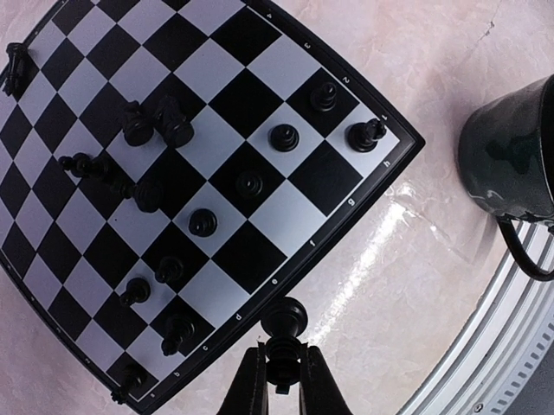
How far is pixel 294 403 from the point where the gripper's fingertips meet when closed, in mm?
140

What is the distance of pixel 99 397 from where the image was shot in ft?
0.642

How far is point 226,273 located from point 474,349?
208 mm

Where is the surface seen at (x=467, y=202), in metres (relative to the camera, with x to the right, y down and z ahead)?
(0.135, -0.004, 0.190)

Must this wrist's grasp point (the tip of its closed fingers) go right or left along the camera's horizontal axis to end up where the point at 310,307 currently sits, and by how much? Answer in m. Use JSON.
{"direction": "right", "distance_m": 0.020}

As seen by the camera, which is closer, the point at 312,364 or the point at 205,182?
the point at 312,364

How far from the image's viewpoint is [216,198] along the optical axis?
0.559ft

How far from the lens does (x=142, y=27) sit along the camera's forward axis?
164 mm

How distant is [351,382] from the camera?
19.7 cm

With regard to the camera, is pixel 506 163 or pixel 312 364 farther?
pixel 506 163

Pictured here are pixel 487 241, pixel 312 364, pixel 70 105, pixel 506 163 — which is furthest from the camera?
pixel 487 241

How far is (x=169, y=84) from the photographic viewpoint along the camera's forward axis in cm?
16.6

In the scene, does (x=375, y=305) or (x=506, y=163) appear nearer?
(x=506, y=163)

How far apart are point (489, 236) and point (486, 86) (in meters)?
0.116

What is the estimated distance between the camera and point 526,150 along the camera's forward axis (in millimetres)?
113

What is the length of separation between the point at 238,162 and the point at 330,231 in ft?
0.213

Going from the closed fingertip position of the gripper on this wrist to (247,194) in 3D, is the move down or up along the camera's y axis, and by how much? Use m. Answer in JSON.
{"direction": "up", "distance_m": 0.058}

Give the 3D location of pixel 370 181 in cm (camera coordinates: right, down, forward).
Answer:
(5.3, -1.6, 17.2)

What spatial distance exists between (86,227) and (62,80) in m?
0.106

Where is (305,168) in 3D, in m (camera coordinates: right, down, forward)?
(0.016, -0.022, 0.170)

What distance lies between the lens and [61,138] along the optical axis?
0.166m

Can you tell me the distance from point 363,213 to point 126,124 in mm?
146

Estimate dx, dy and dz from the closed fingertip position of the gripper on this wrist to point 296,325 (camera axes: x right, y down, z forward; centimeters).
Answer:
(0.6, -0.5, 2.0)

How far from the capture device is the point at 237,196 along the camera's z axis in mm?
171

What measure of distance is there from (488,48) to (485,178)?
123 millimetres

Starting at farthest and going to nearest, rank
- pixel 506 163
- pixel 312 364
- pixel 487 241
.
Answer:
pixel 487 241 > pixel 506 163 > pixel 312 364

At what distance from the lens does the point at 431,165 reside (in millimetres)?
188
